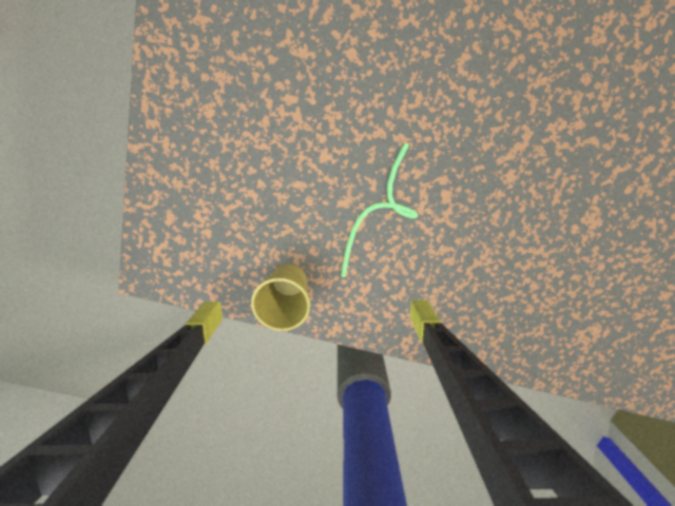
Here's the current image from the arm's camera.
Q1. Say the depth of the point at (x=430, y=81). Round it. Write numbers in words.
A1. forty centimetres

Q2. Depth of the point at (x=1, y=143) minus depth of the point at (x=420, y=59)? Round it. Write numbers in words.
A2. eighty-seven centimetres

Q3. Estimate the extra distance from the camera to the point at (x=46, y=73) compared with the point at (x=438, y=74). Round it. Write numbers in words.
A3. seventy-nine centimetres

